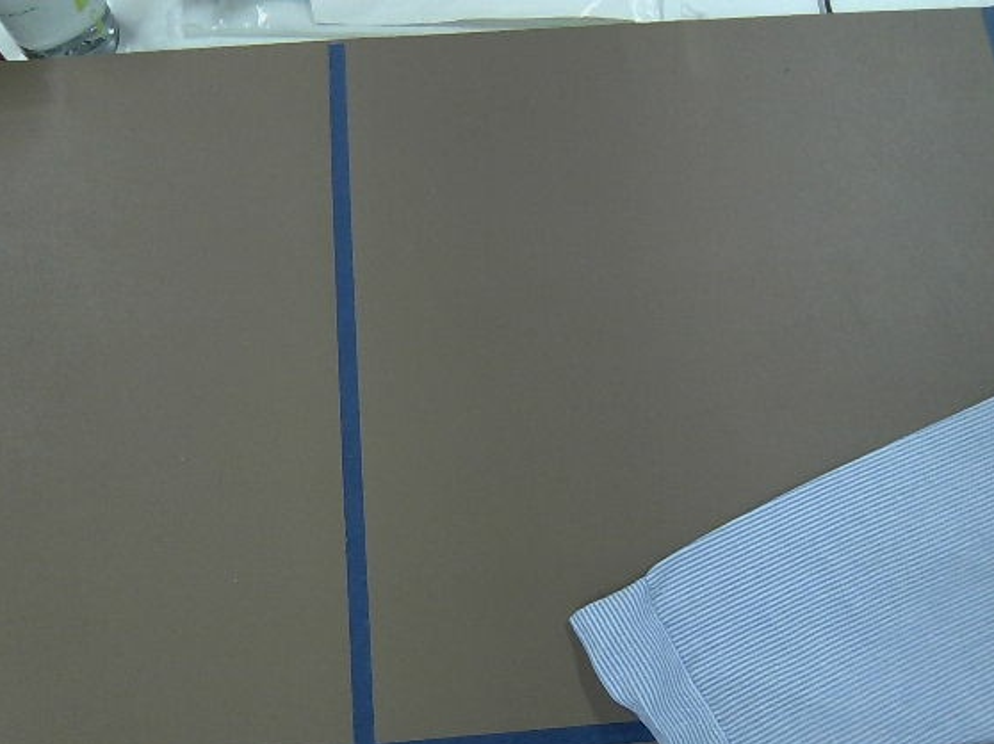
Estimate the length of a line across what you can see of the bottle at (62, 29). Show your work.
True span ~ 7.3 cm
Edges: (8, 29), (118, 29)
Span in pixels = 118 - 8 = 110 px
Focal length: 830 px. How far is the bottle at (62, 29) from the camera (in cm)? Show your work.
Depth = focal length * true span / span in pixels = 830 * 7.3 / 110 = 55.1 cm
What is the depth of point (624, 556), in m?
0.423
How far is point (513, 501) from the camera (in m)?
0.428
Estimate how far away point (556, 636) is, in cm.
41.2
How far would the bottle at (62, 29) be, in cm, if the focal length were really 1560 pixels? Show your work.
Depth = focal length * true span / span in pixels = 1560 * 7.3 / 110 = 103.5 cm
